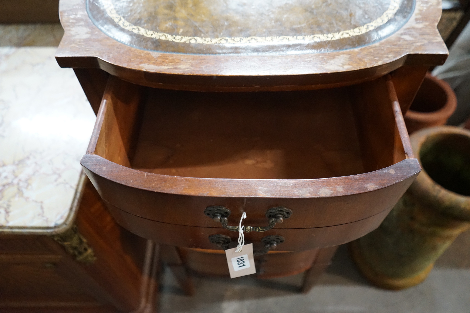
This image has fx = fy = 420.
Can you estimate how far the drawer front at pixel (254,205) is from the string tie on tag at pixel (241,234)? About 6.3 centimeters
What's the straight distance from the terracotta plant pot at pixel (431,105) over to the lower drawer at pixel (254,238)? About 76.3 centimeters
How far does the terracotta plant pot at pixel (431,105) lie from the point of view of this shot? About 112.0 centimeters
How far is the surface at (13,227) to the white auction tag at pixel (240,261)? About 35.6 centimeters
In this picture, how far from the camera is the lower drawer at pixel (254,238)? About 60.3 centimeters
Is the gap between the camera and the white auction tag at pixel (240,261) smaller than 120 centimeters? Yes
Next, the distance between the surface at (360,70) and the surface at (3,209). About 58.1 centimeters
